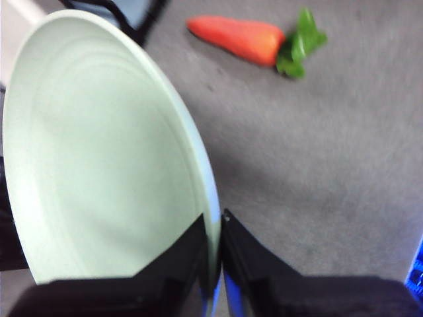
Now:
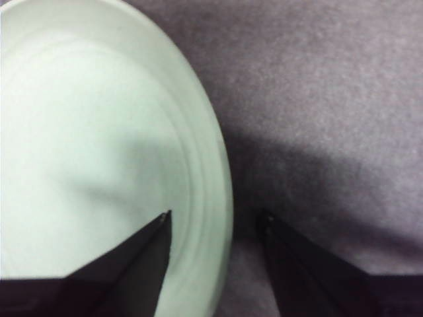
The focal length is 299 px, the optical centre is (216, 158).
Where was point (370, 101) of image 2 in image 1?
[348, 151]
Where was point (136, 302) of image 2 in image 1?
on the gripper
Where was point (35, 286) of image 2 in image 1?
on the gripper
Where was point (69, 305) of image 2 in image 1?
on the gripper
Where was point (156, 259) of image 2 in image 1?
on the gripper
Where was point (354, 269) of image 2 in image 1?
on the gripper
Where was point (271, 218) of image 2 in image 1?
on the gripper
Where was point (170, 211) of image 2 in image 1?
on the gripper
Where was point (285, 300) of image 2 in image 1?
on the gripper
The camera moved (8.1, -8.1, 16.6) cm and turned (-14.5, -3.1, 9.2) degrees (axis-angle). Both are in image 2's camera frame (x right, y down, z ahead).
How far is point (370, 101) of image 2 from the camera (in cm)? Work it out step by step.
Match in image 1: (348, 151)
Lens distortion: small
Corrected for the turn = (348, 151) rotated by (14.5, 3.1, -9.2) degrees = (366, 48)
Shift in y = 48 - 101 = -53 px
Pixels from centre = 48 - 158 = -110 px
Depth = (focal length * move down - pixels from centre * move ahead) / shift = (299 * (-8.1) - (-110) * 16.6) / (-53) = (-2421.9 - (-1826)) / (-53) = -595.9 / (-53) = 11.2 cm
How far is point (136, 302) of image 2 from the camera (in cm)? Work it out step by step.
Match in image 1: it moves with the camera, so can't triangulate
Depth by eye: about 9.0 cm
